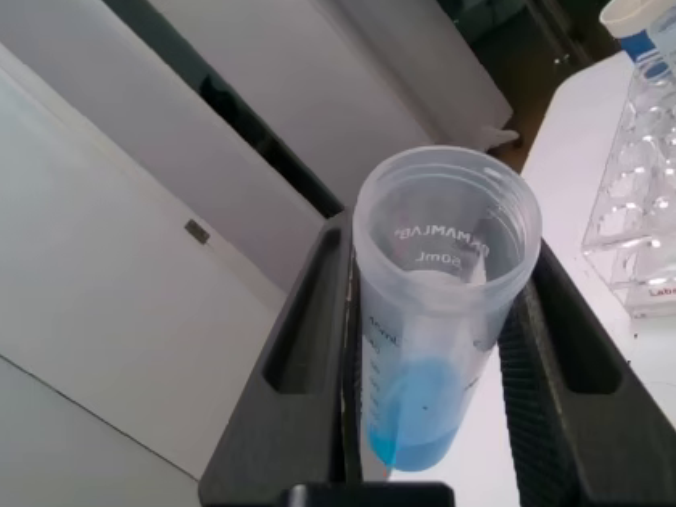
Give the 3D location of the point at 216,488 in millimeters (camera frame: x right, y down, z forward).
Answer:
(-15, 30, 67)

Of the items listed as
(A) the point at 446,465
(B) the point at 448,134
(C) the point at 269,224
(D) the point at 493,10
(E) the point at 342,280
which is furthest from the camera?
(D) the point at 493,10

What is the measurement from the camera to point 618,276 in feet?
1.083

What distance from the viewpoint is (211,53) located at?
1458 millimetres

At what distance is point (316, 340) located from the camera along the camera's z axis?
9.0 cm

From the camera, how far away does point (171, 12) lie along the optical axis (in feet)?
4.630

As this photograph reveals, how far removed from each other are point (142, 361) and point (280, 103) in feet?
2.882

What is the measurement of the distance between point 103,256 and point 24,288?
14.8 centimetres

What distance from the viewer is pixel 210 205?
1.135 m

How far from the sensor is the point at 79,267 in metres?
0.900

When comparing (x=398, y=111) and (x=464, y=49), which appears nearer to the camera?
(x=398, y=111)

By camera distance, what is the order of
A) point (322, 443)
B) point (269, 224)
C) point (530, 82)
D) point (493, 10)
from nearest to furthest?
point (322, 443) → point (269, 224) → point (530, 82) → point (493, 10)

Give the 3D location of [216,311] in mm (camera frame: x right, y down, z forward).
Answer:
(-214, 103, 944)

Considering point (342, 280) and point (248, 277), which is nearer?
point (342, 280)

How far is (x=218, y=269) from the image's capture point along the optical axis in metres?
0.917

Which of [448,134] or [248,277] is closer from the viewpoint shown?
[248,277]

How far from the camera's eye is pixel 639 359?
12.96 inches

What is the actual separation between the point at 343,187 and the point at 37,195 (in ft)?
3.105

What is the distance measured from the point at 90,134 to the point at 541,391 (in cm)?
89.2

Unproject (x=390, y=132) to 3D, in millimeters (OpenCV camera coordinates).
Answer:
(175, -398, 1709)

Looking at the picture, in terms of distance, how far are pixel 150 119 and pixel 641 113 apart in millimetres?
923

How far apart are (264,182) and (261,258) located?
0.558 feet

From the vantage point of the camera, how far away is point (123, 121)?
1052 mm
